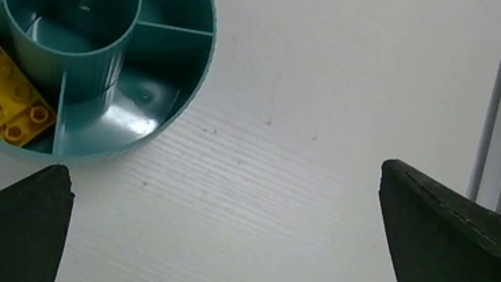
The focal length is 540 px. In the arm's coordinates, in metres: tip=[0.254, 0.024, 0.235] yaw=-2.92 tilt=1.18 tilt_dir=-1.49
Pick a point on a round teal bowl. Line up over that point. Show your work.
Round teal bowl: pixel (98, 7)
Going straight down, the gripper lands at: (132, 223)
Offset right in the picture ≈ -0.032 m
Offset up in the picture ≈ 0.122 m
Picture right, in the arm's axes = (cos(yaw), sin(yaw)) = (cos(-2.92), sin(-2.92)) = (-0.976, -0.220)
Picture up, in the arm's axes = (-sin(yaw), cos(yaw)) = (0.220, -0.976)
Move = offset right · picture right + offset up · picture up = -0.032 · (-0.976, -0.220) + 0.122 · (0.220, -0.976) = (0.058, -0.112) m
Target = tip + move = (0.254, 0.024) + (0.058, -0.112) = (0.312, -0.088) m
Distance to move = √(0.058² + (-0.112)²) = 0.126 m
Lined up before the move (within 0.02 m)? 0.126 ≥ 0.02, so no
